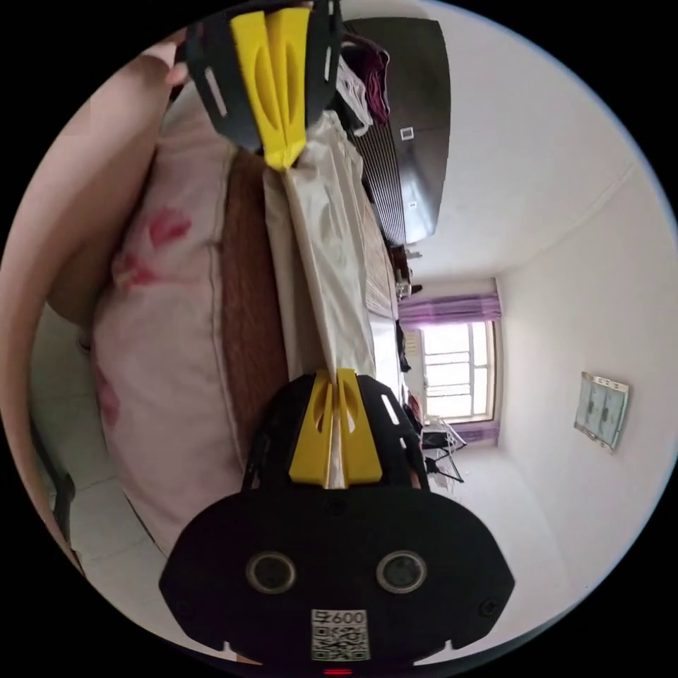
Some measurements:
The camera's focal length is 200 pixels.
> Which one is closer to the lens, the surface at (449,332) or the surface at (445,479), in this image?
The surface at (445,479)
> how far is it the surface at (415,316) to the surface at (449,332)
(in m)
~1.3 m
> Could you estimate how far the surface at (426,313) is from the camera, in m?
~6.3 m
